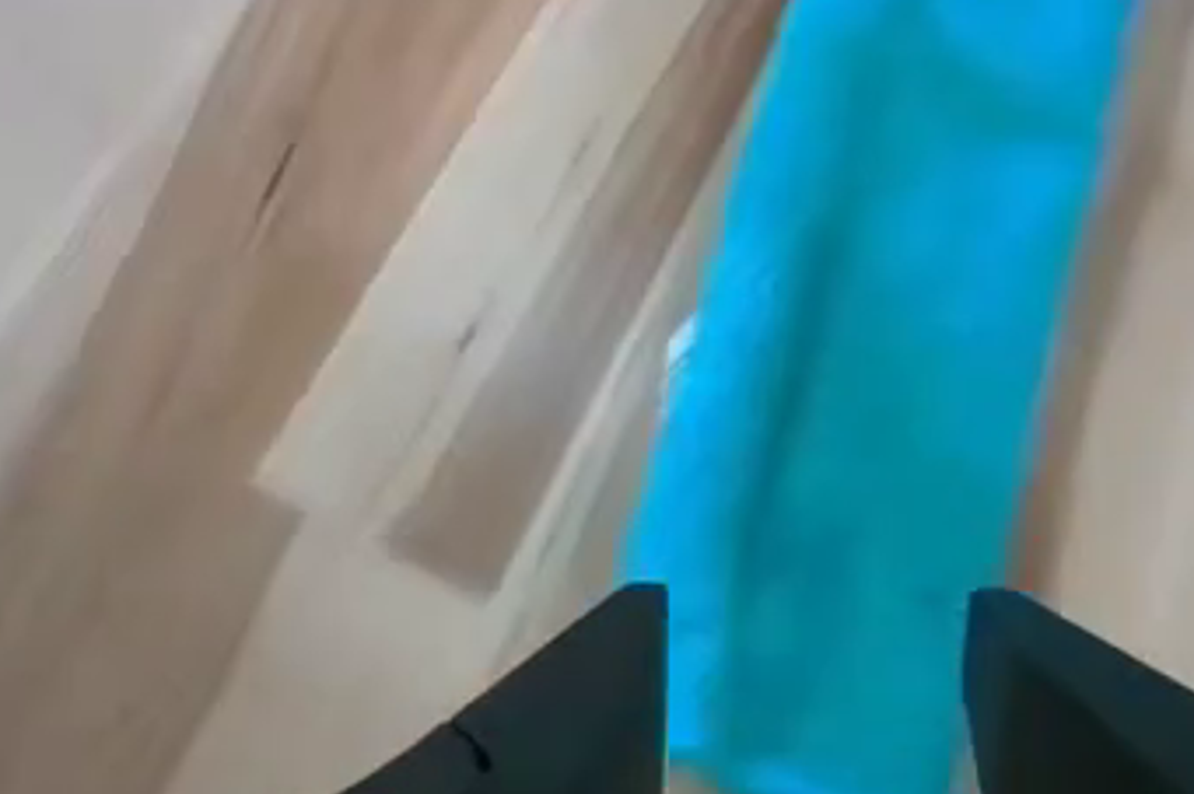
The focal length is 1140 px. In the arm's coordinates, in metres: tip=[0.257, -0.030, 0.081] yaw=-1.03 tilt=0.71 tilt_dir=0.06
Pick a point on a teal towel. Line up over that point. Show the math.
Teal towel: at (821, 529)
Going straight down, the gripper lands at: (581, 696)
Offset right in the image ≈ 0.039 m
Offset up in the image ≈ 0.029 m
Image right, in the arm's axes = (cos(yaw), sin(yaw)) = (cos(-1.03), sin(-1.03)) = (0.515, -0.857)
Image up, in the arm's axes = (-sin(yaw), cos(yaw)) = (0.857, 0.515)
Move = offset right · image right + offset up · image up = 0.039 · (0.515, -0.857) + 0.029 · (0.857, 0.515) = (0.045, -0.018) m
Target = tip + move = (0.257, -0.030) + (0.045, -0.018) = (0.302, -0.048) m
Distance to move = √(0.045² + (-0.018)²) = 0.048 m
Lined up before moving (within 0.02 m)? 0.048 ≥ 0.02, so no
